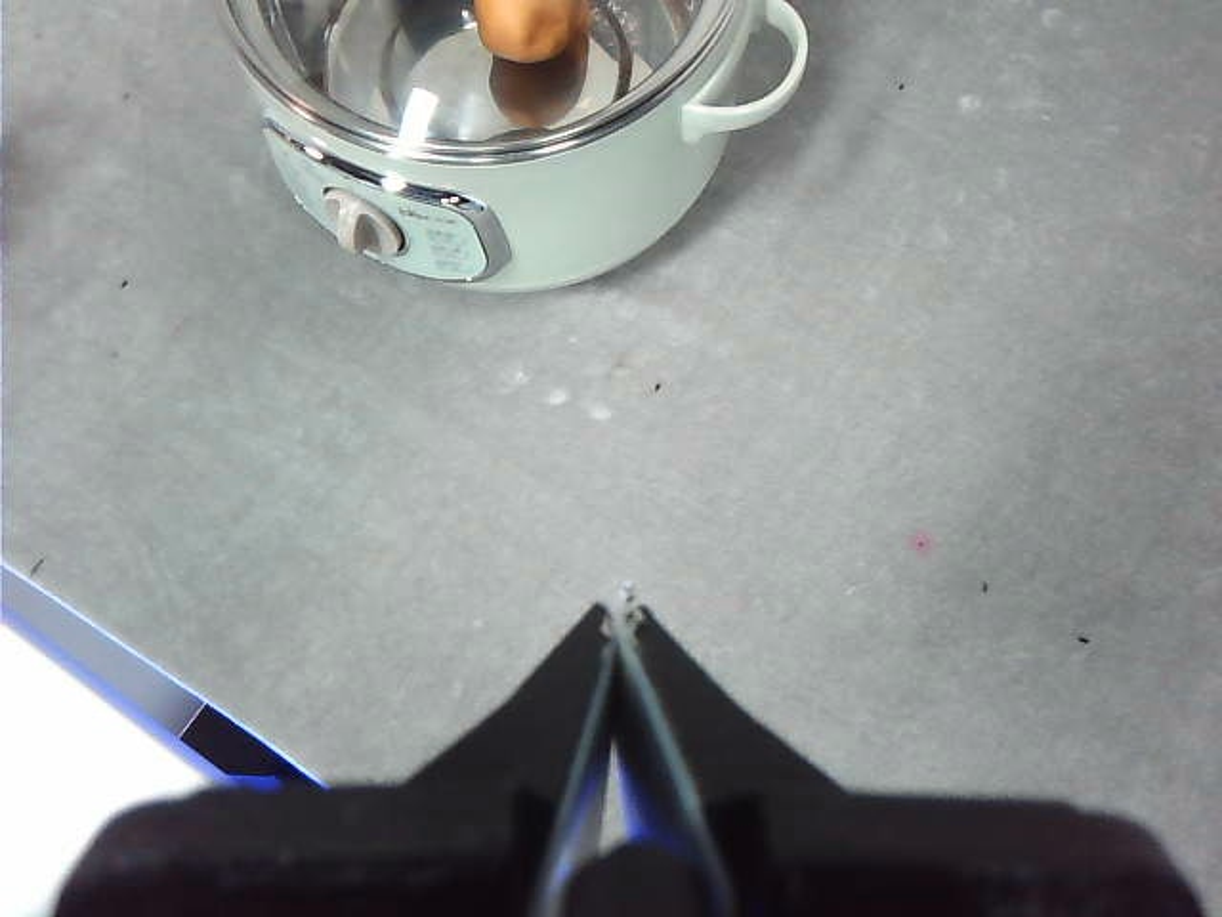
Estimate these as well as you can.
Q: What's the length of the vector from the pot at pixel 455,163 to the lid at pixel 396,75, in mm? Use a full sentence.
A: The 3D distance between the pot at pixel 455,163 and the lid at pixel 396,75 comes to 164 mm.
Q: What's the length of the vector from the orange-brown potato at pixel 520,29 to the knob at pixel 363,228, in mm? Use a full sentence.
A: The 3D distance between the orange-brown potato at pixel 520,29 and the knob at pixel 363,228 comes to 126 mm.
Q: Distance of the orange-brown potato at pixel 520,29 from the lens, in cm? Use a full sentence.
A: Relative to the camera, the orange-brown potato at pixel 520,29 sits at a depth of 41.7 cm.
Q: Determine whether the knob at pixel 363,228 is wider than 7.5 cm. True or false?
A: false
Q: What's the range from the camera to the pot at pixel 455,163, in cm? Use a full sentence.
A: Relative to the camera, the pot at pixel 455,163 sits at a depth of 34.9 cm.
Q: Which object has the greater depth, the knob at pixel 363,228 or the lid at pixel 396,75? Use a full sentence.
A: As for the knob at pixel 363,228 and the lid at pixel 396,75, the farther away is the lid.
